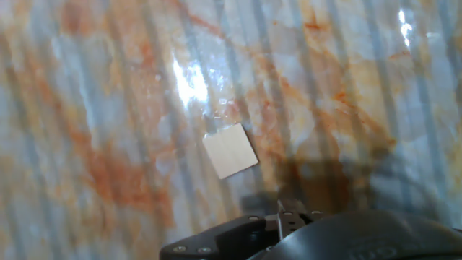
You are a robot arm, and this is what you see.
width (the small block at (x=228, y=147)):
4.7 centimeters
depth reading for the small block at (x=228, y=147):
36.7 centimeters
